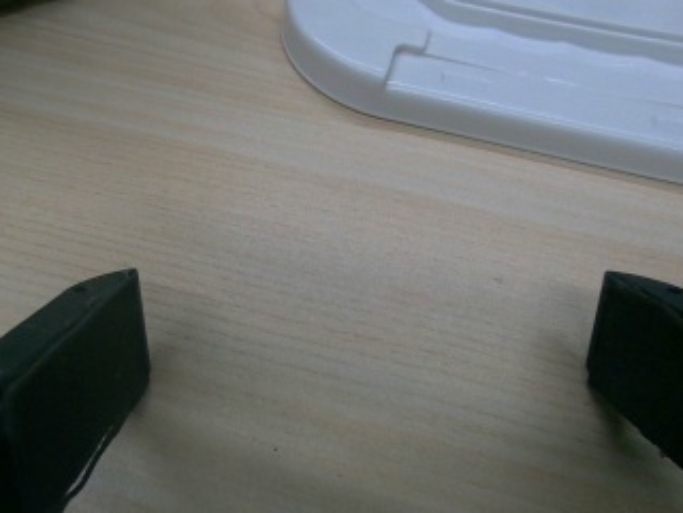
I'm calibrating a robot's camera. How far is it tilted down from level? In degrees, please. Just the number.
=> 63
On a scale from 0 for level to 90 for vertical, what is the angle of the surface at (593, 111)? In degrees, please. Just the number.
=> 1
